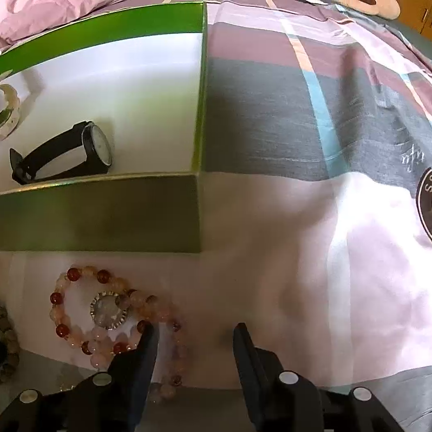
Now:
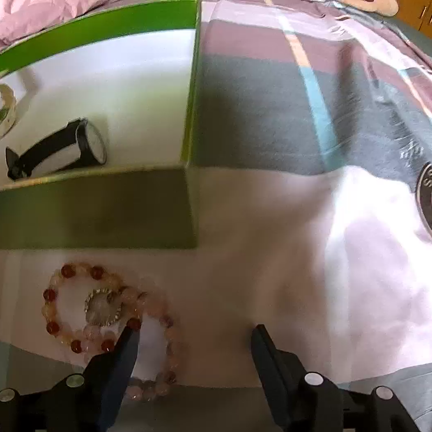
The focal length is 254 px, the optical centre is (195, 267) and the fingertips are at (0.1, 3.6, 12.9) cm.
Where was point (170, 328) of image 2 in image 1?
[177, 331]
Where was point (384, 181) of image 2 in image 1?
[385, 187]
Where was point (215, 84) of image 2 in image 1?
[220, 89]
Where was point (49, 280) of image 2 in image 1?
[55, 283]
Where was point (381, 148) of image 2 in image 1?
[383, 154]
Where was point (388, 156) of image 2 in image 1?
[390, 161]
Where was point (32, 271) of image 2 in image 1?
[37, 273]
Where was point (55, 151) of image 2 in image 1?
[60, 154]
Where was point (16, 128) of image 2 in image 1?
[19, 129]
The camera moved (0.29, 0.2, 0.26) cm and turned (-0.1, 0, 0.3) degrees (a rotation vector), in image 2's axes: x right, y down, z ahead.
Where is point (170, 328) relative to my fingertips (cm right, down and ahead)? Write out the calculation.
Same point in image 1: (177, 331)
Lens distortion: small
Corrected for the turn = (177, 331) rotated by (0.1, 0, -0.3) degrees = (177, 331)
Disparity in x = 177 − 170 = 7 px, too small to triangulate
Depth ≈ 12.6 cm
Right of the camera = (x − centre x) × depth / focal length = (170 − 195) × 12.6 / 254 = -1.2 cm
Down from the camera = (y − centre y) × depth / focal length = (328 − 267) × 12.6 / 254 = 3.0 cm
Offset = (right, down, depth) − fingertips = (-1.2, 3.0, 12.6) − (0.1, 3.6, 12.9) = (-1.3, -0.6, -0.3) cm
Between the fingers? yes
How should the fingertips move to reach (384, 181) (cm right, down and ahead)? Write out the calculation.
Same point in image 1: (385, 187)
Lens distortion: too large to triangulate
Depth ≈ 13.5 cm
Right of the camera ≈ 13.3 cm
Down from the camera ≈ -6.1 cm
Offset = (right, down, depth) − fingertips = (13.3, -6.1, 13.5) − (0.1, 3.6, 12.9) = (13.2, -9.7, 0.6) cm
Between the fingers? no
